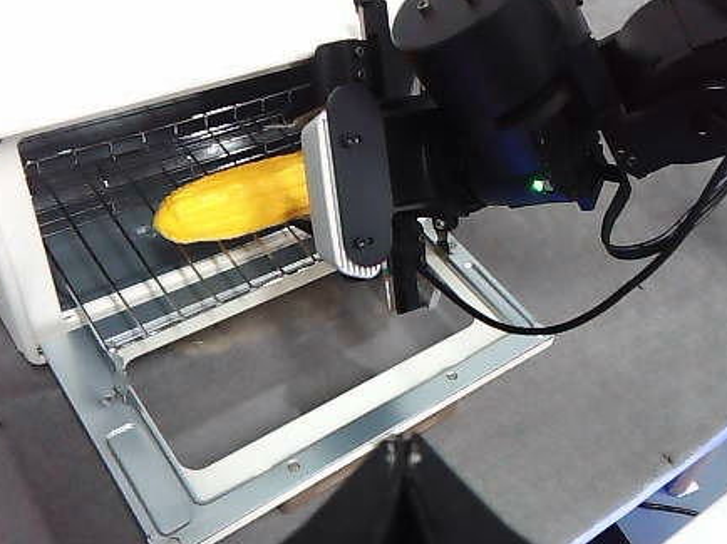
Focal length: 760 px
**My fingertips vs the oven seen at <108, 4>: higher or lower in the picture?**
Lower.

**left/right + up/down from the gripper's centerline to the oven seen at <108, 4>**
6.1 inches to the left, 3.1 inches up.

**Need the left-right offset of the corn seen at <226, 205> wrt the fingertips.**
4.0 inches to the left.

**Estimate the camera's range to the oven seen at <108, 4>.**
15.6 inches.

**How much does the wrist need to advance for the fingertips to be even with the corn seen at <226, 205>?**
12.8 inches.

